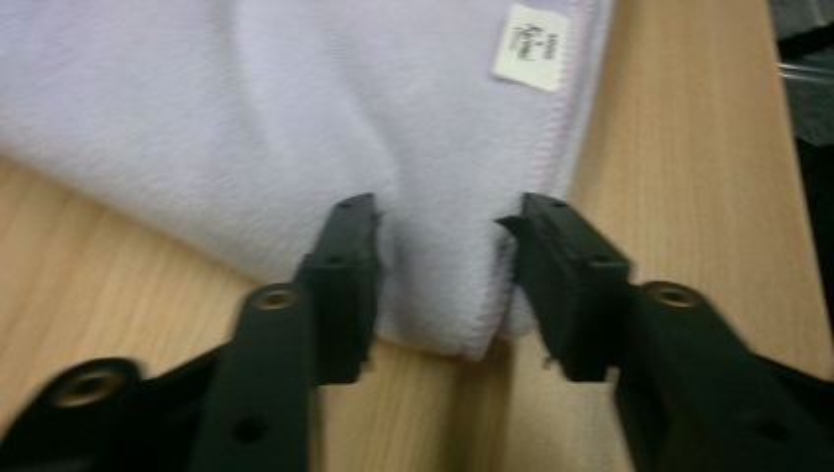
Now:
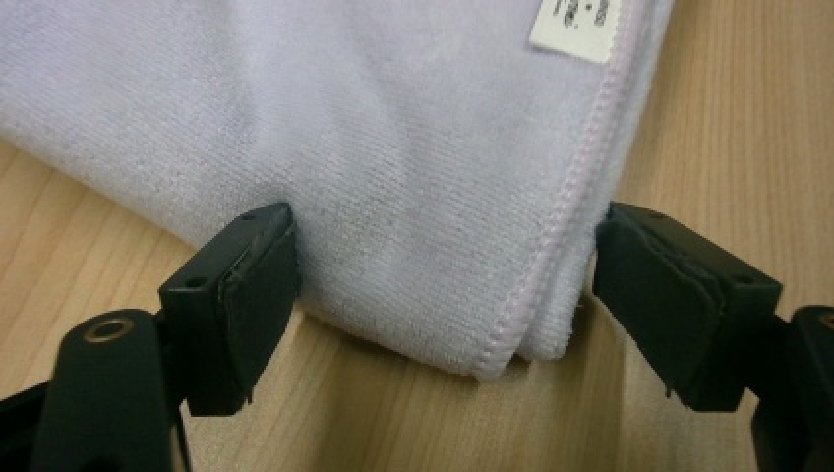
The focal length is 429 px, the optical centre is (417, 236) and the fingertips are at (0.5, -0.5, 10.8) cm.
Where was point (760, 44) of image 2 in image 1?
[683, 60]
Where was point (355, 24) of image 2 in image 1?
[345, 66]
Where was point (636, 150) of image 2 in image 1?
[583, 158]
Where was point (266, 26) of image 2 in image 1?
[267, 65]
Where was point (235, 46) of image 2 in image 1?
[241, 81]
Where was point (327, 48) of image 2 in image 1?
[322, 85]
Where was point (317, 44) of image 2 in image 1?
[313, 81]
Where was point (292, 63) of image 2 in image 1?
[292, 97]
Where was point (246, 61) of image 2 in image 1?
[253, 95]
